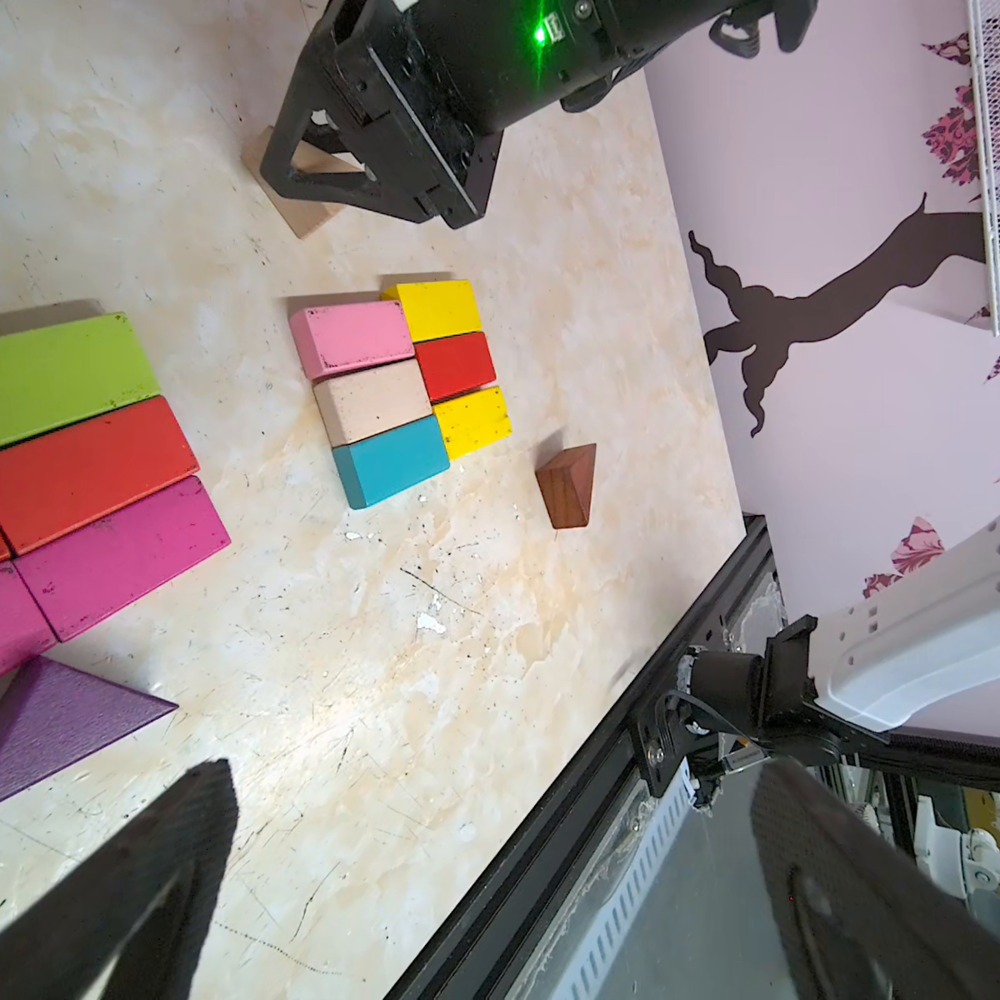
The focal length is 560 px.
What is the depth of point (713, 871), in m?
0.515
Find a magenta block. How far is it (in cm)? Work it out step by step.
Position in the image: (134, 550)
Edge pixels: (105, 518), (145, 593)
Size in the image = √((145 − 105)² + (593 − 518)²) = 85 px
Actual size ≈ 2.8 cm
Depth = focal length × actual size / size in the image = 560 × 2.8 / 85 = 18.4 cm
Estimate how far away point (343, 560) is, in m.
0.271
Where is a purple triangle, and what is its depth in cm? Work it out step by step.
Position in the image: (62, 713)
Edge pixels: (15, 677), (63, 767)
Size in the image = √((63 − 15)² + (767 − 677)²) = 102 px
Actual size ≈ 2.9 cm
Depth = focal length × actual size / size in the image = 560 × 2.9 / 102 = 15.9 cm
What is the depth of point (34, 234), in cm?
19.5
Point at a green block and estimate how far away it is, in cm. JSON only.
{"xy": [12, 387], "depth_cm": 17.3}
